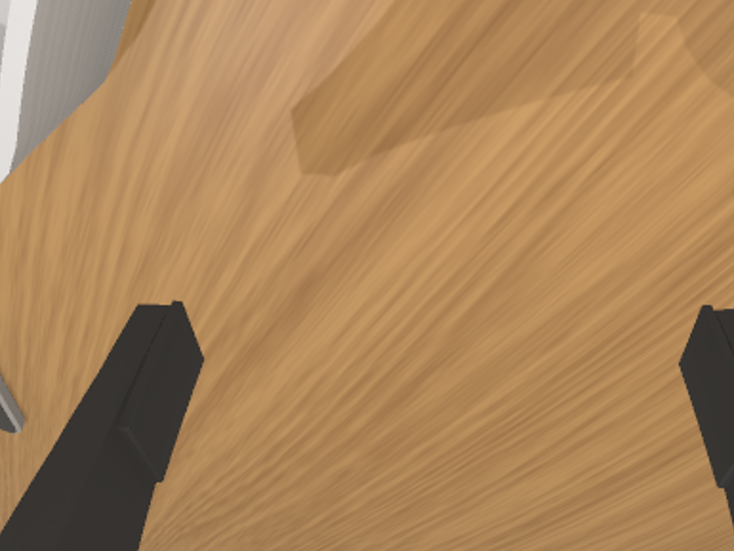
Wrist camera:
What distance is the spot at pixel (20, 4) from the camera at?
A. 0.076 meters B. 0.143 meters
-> A
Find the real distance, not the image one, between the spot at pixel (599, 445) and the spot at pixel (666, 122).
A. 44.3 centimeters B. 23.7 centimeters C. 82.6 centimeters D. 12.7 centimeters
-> D
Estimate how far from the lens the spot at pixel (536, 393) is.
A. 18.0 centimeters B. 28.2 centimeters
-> A
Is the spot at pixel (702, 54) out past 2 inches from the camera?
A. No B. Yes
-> B
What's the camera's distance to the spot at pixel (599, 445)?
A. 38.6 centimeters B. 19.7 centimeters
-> B
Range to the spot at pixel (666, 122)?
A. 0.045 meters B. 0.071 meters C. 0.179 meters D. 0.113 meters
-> D
